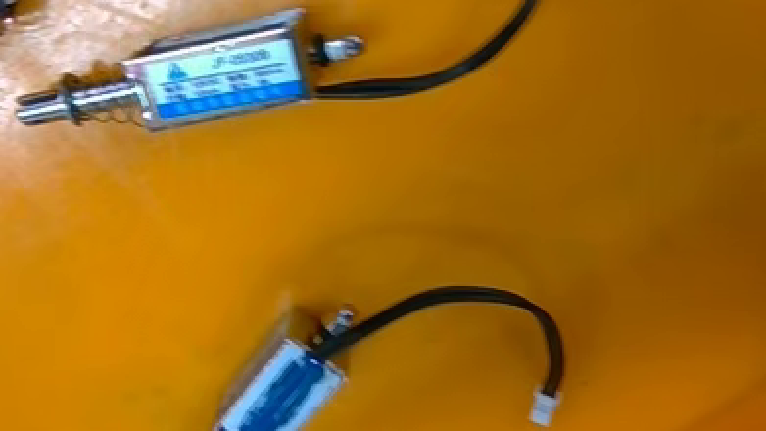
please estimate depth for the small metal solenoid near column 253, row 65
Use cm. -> 13.0 cm or so.
